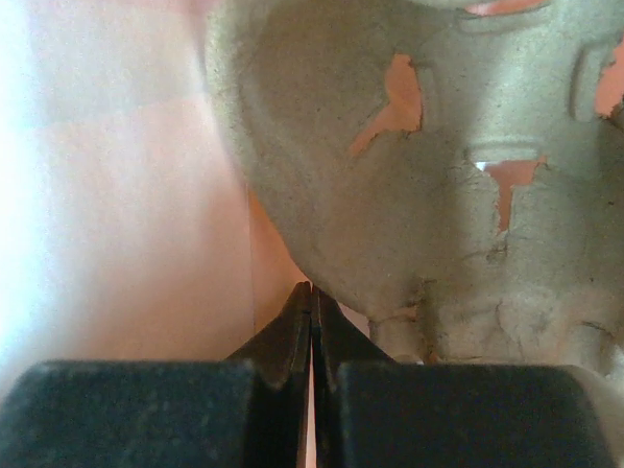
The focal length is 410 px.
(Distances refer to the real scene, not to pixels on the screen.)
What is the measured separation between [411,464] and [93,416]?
0.079 ft

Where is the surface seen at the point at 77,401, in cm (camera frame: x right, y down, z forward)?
(-1.8, 1.3, 3.2)

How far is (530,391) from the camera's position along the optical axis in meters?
0.032

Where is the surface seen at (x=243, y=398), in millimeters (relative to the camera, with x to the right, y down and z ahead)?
(-6, 14, 34)

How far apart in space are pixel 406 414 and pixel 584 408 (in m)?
0.014

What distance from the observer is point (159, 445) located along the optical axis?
3.0 cm

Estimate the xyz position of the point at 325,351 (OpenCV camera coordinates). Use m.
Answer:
(0.003, 0.024, 0.084)

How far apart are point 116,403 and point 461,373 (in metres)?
0.028

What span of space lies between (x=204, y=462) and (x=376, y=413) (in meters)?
0.013

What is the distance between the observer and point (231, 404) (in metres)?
0.032

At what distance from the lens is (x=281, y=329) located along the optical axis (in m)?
0.096

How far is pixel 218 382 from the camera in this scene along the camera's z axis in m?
0.033

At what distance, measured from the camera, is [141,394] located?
0.106 ft

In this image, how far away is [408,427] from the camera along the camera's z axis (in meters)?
0.030

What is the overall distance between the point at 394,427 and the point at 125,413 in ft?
0.068

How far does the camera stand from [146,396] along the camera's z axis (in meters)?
0.032

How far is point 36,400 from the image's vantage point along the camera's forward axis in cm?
3.2
